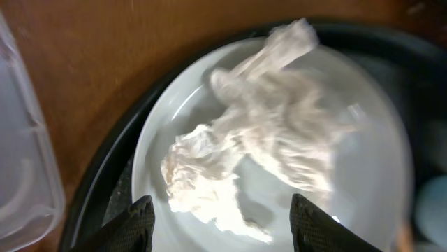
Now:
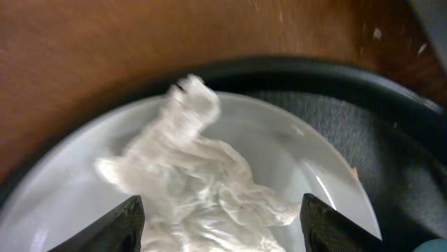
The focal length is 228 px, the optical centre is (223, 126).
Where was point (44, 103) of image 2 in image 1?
[159, 47]
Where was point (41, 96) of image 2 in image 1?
[158, 41]
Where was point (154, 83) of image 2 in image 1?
[245, 33]
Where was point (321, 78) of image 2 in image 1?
[367, 38]
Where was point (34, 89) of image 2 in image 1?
[153, 36]
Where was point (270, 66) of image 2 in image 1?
[330, 26]
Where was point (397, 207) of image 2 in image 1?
[420, 149]
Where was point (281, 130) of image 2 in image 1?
[334, 75]
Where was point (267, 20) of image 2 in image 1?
out of view
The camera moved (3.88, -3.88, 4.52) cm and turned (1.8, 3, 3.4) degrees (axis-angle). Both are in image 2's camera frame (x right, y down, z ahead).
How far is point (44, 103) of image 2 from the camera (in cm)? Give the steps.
Match in image 1: (159, 47)
Lens distortion: small
Corrected for the turn = (159, 47) rotated by (-1.8, -3, -3.4) degrees = (142, 58)
Parallax in x = 142 - 44 = 98 px
Pixels from centre = 142 - 223 = -81 px
Depth = (focal length * move right - pixels from centre * move ahead) / parallax = (228 * 3.88 - (-81) * 4.52) / 98 = (884.64 - (-366.12)) / 98 = 1250.76 / 98 = 12.8 cm
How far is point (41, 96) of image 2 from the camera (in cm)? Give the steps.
Match in image 1: (158, 41)
Lens distortion: small
Corrected for the turn = (158, 41) rotated by (-1.8, -3, -3.4) degrees = (141, 52)
Parallax in x = 141 - 41 = 100 px
Pixels from centre = 141 - 223 = -82 px
Depth = (focal length * move right - pixels from centre * move ahead) / parallax = (228 * 3.88 - (-82) * 4.52) / 100 = (884.64 - (-370.64)) / 100 = 1255.28 / 100 = 12.6 cm
